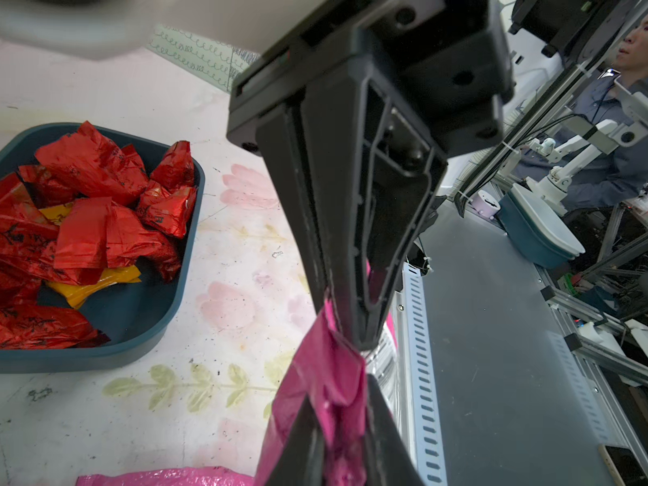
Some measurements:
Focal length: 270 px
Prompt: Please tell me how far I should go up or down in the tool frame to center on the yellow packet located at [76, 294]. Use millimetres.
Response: down 63 millimetres

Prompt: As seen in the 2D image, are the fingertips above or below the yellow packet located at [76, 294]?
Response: below

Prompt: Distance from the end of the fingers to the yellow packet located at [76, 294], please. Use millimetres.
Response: 275 millimetres

